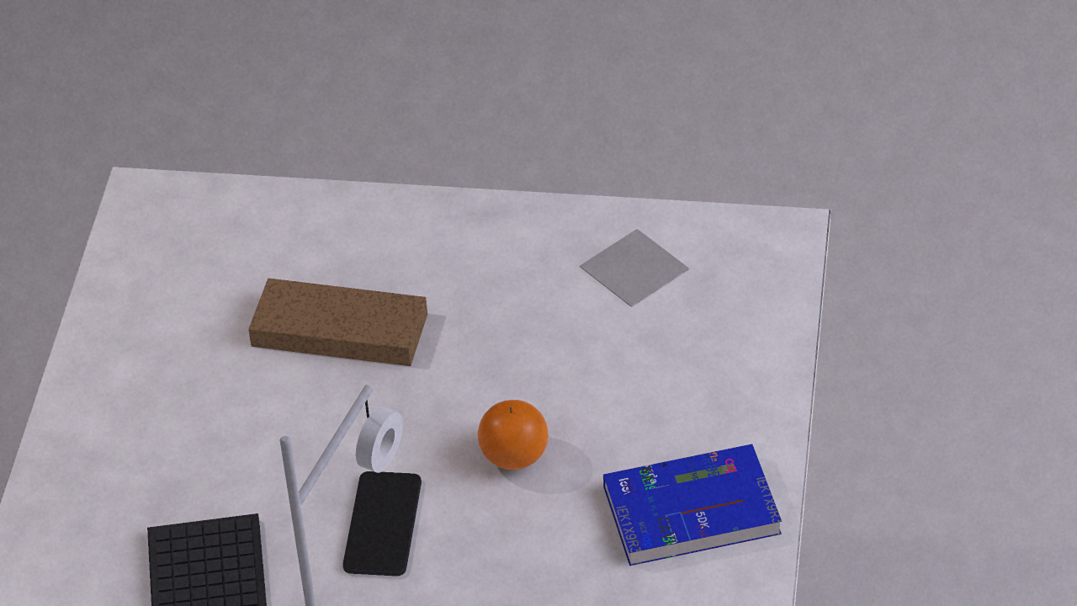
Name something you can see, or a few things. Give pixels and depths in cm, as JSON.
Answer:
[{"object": "box", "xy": [338, 321], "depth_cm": 373.5}, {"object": "book", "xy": [692, 504], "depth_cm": 351.5}]

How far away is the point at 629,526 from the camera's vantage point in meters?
3.496

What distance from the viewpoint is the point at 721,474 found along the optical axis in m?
3.545

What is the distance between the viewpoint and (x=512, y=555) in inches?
137.95

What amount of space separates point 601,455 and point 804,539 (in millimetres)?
1157

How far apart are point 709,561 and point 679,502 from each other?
0.082m

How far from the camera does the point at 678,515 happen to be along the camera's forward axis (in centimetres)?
350.4

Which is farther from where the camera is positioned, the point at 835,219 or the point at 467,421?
the point at 835,219

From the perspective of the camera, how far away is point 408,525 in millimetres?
3531

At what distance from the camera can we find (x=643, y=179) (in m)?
5.280

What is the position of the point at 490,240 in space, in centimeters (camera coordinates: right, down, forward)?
(-6.2, -8.0, 387.0)

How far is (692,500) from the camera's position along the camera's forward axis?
138.55 inches

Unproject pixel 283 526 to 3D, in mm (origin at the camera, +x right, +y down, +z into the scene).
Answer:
(-299, 261, 3549)

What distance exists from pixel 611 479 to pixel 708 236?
44.6 centimetres

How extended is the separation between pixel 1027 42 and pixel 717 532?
2242mm

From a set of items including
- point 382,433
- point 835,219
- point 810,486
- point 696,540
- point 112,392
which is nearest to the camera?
point 382,433

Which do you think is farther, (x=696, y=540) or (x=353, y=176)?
(x=353, y=176)

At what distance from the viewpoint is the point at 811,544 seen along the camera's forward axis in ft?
15.383
